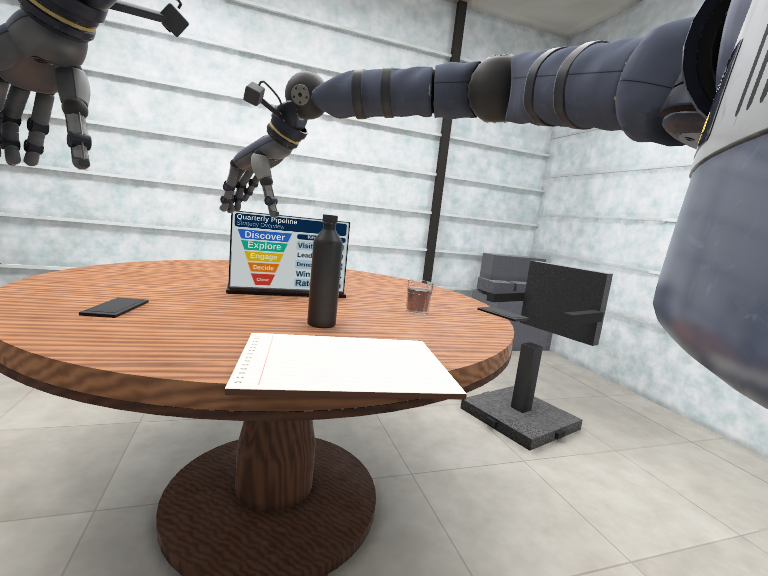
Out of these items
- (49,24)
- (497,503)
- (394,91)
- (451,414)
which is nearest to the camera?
(49,24)

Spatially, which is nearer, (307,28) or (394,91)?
(394,91)

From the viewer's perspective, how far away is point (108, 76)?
258.3 cm

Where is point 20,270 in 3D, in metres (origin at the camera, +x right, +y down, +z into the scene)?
(-2.412, -0.116, 2.642)

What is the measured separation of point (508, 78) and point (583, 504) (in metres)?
1.63

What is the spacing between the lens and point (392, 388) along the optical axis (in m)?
0.61

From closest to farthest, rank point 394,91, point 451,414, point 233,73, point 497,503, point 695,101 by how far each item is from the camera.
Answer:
point 695,101 → point 394,91 → point 497,503 → point 451,414 → point 233,73

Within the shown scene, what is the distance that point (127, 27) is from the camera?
2.56 metres

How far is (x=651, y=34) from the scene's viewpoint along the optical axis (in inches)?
14.30

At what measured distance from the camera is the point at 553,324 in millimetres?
2232

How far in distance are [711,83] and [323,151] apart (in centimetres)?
304.4

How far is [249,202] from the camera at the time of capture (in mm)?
2998

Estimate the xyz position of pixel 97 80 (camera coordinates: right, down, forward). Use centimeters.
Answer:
(-185.0, -134.0, 257.0)

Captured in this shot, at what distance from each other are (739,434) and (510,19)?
11.081 feet

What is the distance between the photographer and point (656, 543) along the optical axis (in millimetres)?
1393

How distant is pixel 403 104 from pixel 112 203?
2.85 meters

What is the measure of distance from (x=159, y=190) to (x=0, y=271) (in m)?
1.11

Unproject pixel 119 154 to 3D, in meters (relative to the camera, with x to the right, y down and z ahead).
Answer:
(-1.784, -0.901, 2.685)

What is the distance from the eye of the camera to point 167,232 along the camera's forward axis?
9.406ft

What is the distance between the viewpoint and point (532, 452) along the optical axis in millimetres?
1887

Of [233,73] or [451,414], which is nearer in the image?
[451,414]

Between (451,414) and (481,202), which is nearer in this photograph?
(451,414)

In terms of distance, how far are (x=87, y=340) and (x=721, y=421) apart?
3.00 meters
